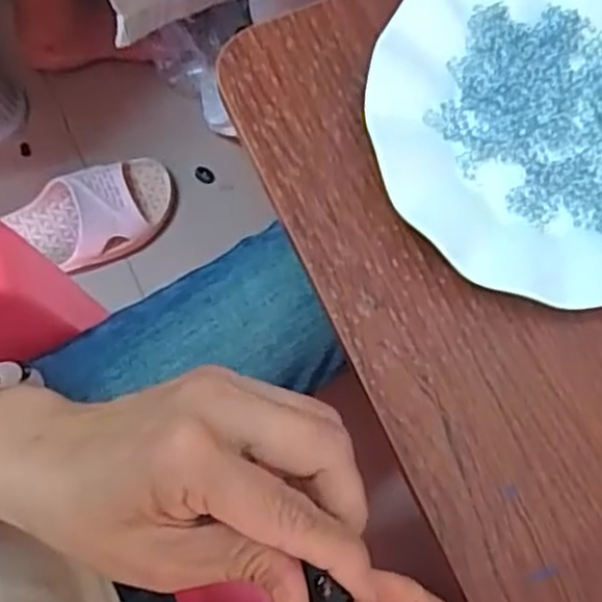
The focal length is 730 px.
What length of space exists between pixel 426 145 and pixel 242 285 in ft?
0.451

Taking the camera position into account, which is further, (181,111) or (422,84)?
(181,111)

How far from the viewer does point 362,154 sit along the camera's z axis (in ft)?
1.200

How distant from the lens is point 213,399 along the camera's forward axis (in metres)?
0.239

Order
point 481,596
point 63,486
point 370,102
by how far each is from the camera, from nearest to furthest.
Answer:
1. point 63,486
2. point 481,596
3. point 370,102

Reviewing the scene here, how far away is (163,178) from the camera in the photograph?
2.906ft

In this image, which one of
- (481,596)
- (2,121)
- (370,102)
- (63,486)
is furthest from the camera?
(2,121)

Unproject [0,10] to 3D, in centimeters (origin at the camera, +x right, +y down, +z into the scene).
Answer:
(-39.1, -37.7, 102.0)

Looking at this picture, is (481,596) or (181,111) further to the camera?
(181,111)

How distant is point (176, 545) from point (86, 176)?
0.664 m

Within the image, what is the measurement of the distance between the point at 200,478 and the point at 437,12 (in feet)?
0.855

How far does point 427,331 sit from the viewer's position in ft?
1.148

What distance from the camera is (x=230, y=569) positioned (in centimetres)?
24.0

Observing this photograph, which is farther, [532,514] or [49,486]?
[532,514]

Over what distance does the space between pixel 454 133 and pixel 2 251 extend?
242mm

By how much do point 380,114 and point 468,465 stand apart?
0.169 meters

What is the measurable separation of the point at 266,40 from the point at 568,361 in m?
0.219

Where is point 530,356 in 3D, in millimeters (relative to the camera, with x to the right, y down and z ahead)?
(111, 27, 347)

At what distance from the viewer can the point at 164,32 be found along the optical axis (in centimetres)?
86.9

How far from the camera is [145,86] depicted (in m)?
0.909

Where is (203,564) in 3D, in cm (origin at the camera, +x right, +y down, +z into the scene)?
(-3.2, 8.8, 24.0)

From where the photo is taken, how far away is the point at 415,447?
1.115 feet

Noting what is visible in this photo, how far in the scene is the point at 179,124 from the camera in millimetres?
904
